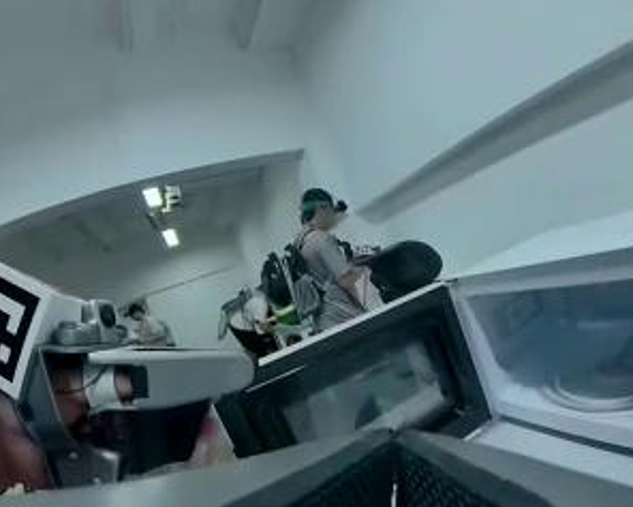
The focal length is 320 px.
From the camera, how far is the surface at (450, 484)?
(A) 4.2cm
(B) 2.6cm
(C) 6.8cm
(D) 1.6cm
(C) 6.8cm
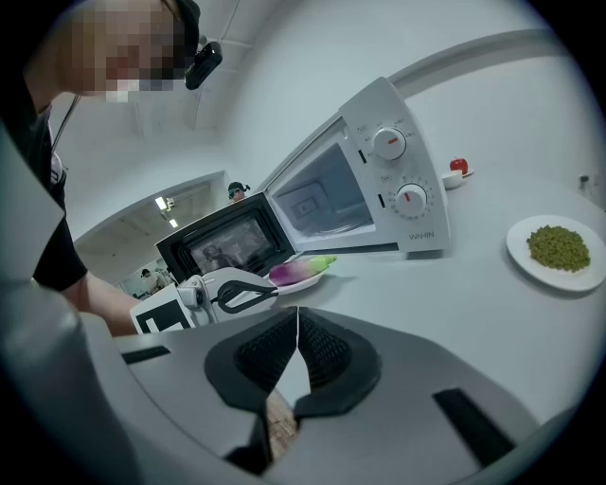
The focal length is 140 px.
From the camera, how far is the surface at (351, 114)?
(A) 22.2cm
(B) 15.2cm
(B) 15.2cm
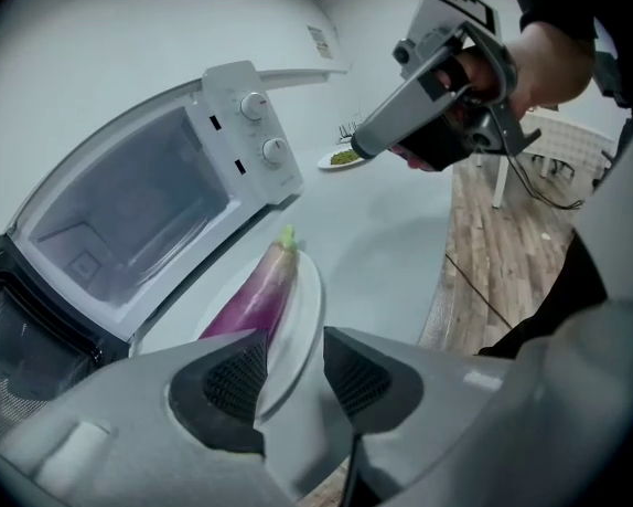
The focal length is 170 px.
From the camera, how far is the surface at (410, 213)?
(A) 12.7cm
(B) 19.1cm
(B) 19.1cm
